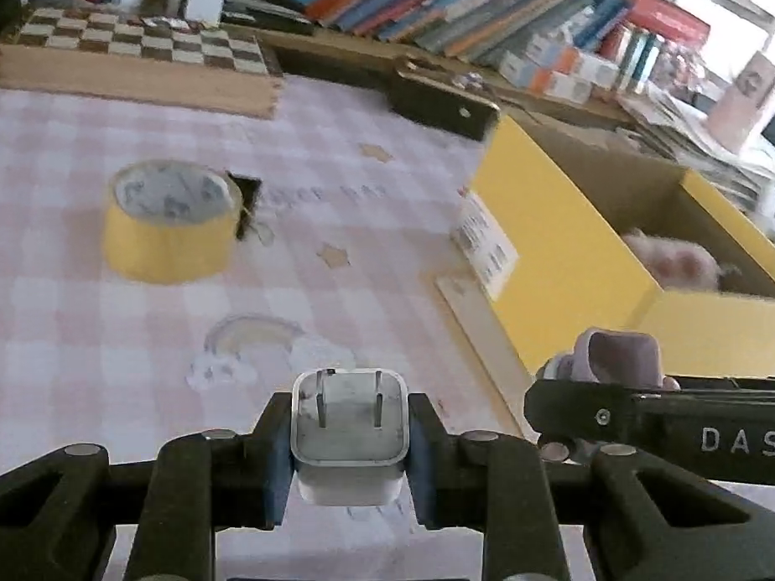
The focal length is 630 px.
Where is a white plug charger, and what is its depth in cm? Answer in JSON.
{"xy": [349, 441], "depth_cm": 12.0}
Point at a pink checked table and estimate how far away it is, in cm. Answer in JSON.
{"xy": [51, 290], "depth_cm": 34.6}
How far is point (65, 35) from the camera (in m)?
0.55
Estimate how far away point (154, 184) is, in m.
0.41
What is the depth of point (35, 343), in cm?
31.1
